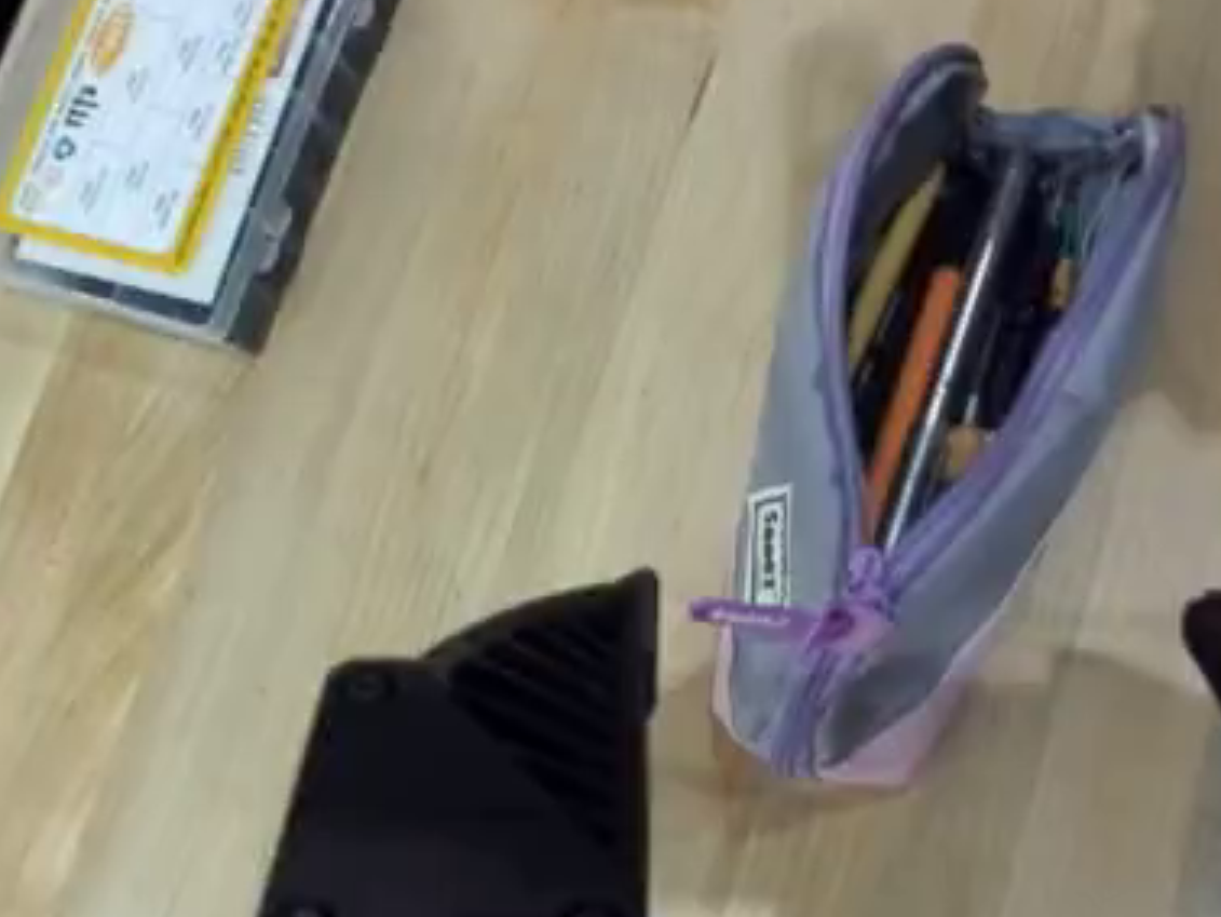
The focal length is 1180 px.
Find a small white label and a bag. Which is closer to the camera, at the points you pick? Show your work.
Small white label: at (772, 500), depth ≈ 35.6 cm
Bag: at (856, 623), depth ≈ 30.9 cm
Comparison: 30.9 < 35.6
Closer to the camera: bag
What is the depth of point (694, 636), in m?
0.410
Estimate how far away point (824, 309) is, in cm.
32.0
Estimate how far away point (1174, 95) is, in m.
0.413
